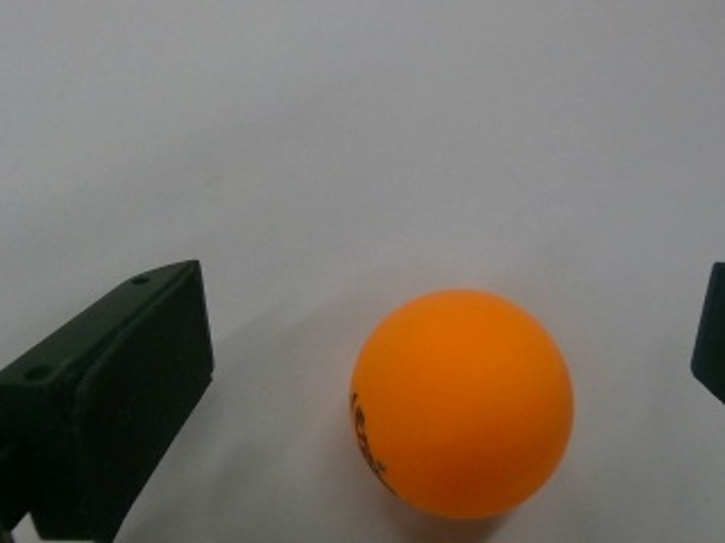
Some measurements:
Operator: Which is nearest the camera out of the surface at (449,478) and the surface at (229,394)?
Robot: The surface at (449,478) is nearer the lens.
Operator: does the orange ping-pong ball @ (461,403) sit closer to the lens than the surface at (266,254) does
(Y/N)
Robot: Y
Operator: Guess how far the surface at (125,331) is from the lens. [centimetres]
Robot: 6.7 centimeters.
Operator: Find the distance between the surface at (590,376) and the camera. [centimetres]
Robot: The surface at (590,376) sits about 11.4 centimeters away.
